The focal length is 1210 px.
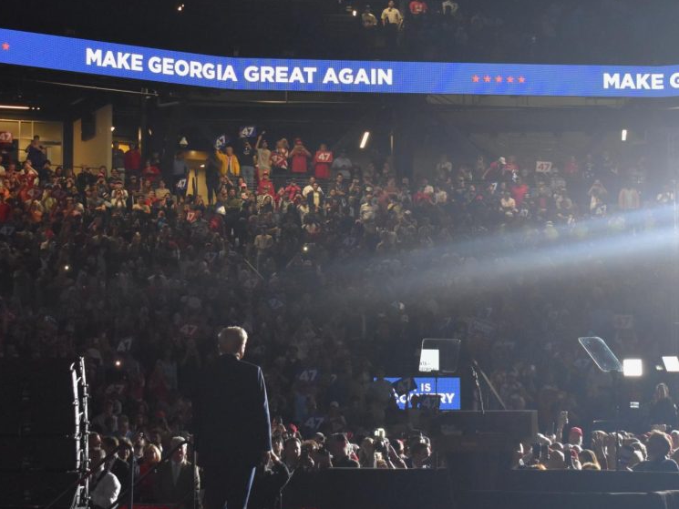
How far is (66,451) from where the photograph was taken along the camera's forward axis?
10221 millimetres

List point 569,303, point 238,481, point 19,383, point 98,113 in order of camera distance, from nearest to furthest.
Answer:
point 238,481 < point 19,383 < point 569,303 < point 98,113

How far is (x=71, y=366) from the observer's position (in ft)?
33.7

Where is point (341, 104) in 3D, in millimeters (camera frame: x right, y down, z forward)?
(49, -4283, 34398)

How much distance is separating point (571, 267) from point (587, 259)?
0.68 metres

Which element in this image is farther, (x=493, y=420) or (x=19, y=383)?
(x=19, y=383)

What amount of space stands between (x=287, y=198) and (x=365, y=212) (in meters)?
2.18

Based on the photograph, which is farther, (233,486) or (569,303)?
(569,303)

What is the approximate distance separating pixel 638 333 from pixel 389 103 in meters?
12.3

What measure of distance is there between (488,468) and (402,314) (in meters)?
14.6

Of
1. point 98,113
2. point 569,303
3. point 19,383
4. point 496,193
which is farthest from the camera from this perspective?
point 98,113

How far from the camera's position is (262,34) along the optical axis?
3270 centimetres

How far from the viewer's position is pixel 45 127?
1457 inches

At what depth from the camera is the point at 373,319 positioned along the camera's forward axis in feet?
75.5

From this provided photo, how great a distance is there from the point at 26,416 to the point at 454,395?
10.4 meters

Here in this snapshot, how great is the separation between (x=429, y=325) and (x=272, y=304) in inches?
116

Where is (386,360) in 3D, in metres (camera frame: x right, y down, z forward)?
(0.85, 1.89, 21.66)

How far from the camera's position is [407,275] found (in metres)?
24.3

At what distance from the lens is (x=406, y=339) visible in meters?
22.2

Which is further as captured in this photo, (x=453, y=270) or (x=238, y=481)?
(x=453, y=270)

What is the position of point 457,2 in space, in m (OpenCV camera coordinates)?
(3.52, -7.52, 36.14)

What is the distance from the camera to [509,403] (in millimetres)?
20272

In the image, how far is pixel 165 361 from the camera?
1971 cm
